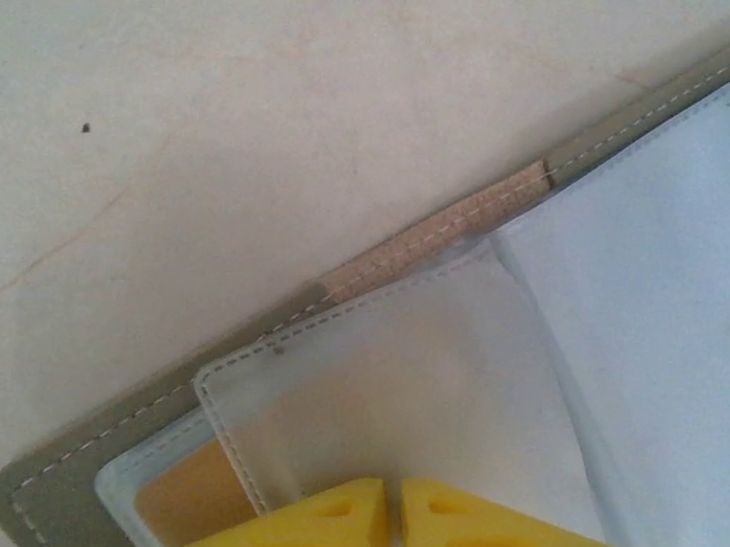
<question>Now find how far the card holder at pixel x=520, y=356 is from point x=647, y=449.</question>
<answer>Around 3.5 cm</answer>
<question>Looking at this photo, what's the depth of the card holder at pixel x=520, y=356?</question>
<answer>Around 10.0 cm</answer>
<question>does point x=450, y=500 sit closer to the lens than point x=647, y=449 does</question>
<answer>Yes</answer>
